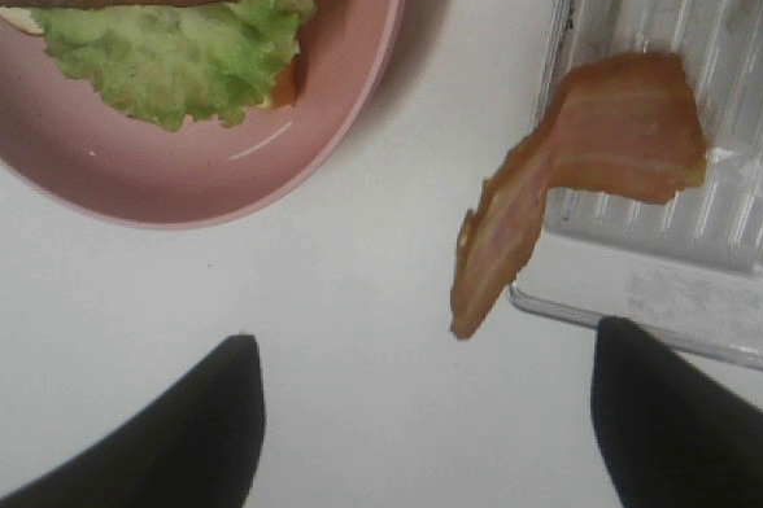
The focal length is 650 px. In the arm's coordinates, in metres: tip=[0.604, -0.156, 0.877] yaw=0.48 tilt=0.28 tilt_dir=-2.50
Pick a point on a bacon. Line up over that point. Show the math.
Bacon: at (618, 131)
Going straight down, the gripper lands at: (456, 274)
Gap right in the picture ~ 0.037 m
Gap up in the picture ~ 0.018 m
Picture right, in the arm's axes = (cos(yaw), sin(yaw)) = (cos(0.48), sin(0.48)) = (0.887, 0.462)
Picture up, in the arm's axes = (-sin(yaw), cos(yaw)) = (-0.462, 0.887)
Move = gap right * picture right + gap up * picture up = 0.037 * (0.887, 0.462) + 0.018 * (-0.462, 0.887) = (0.025, 0.033) m
Goal = tip + move = (0.604, -0.156) + (0.025, 0.033) = (0.629, -0.123) m
Distance to move = sqrt(0.025**2 + 0.033**2) = 0.041 m
Lined up already (within 0.02 m)? 0.041 >= 0.02, so no
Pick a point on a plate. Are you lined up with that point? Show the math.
Plate: at (113, 166)
Going straight down, the gripper lands at: (456, 274)
Gap right in the picture ~ -0.155 m
Gap up in the picture ~ -0.016 m (as if seen from straight overhead; perspective puts the point's pixel above the landing spot)
Picture right, in the arm's axes = (cos(yaw), sin(yaw)) = (cos(0.48), sin(0.48)) = (0.887, 0.462)
Picture up, in the arm's axes = (-sin(yaw), cos(yaw)) = (-0.462, 0.887)
Move = gap right * picture right + gap up * picture up = -0.155 * (0.887, 0.462) + (-0.016) * (-0.462, 0.887) = (-0.130, -0.086) m
Goal = tip + move = (0.604, -0.156) + (-0.130, -0.086) = (0.474, -0.242) m
Distance to move = sqrt((-0.130)**2 + (-0.086)**2) = 0.156 m
Lined up (within 0.02 m)? 0.156 >= 0.02, so no
